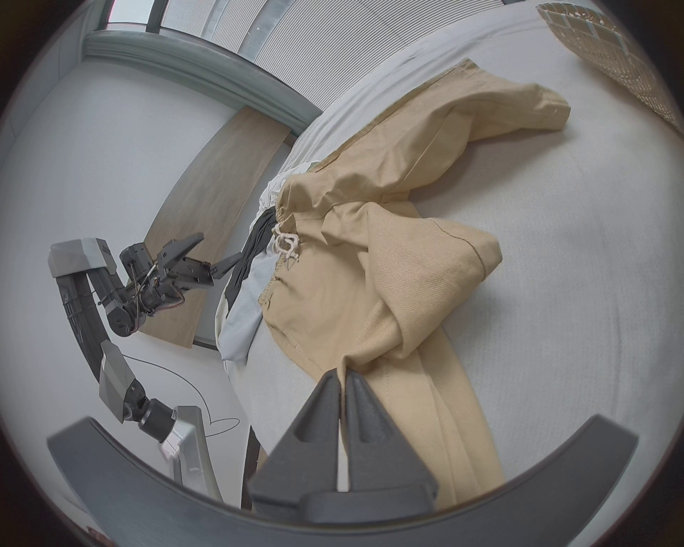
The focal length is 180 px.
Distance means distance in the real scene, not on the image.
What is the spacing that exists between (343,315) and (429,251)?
12.3 centimetres

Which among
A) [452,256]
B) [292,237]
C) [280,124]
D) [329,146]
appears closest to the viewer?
[452,256]

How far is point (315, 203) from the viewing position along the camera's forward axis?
214 millimetres

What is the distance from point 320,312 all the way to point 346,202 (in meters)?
0.122

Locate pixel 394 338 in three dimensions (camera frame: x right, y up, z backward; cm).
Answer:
(2.4, -2.9, -7.9)

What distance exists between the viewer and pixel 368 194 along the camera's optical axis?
6.13 inches

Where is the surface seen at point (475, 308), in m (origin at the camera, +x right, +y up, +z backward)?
(0.082, -0.021, -0.097)

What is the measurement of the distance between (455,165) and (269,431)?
0.387 m

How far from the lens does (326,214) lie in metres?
0.196

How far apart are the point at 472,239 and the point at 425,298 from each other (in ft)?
0.113

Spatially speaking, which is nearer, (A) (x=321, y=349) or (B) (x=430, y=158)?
(B) (x=430, y=158)

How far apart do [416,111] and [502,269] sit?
0.860ft

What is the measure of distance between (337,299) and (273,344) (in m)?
0.152

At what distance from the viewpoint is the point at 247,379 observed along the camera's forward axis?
12.24 inches

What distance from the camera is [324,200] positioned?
0.194 metres

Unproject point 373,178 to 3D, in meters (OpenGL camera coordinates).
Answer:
(0.027, 0.083, -0.148)

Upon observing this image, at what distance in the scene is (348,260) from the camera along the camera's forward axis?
0.675ft

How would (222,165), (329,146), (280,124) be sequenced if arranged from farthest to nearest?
(280,124) → (222,165) → (329,146)

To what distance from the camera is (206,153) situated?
30.72 inches

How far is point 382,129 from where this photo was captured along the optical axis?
263 millimetres

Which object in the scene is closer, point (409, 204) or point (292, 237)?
point (409, 204)

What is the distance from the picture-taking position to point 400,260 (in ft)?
0.277

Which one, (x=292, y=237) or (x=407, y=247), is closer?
(x=407, y=247)
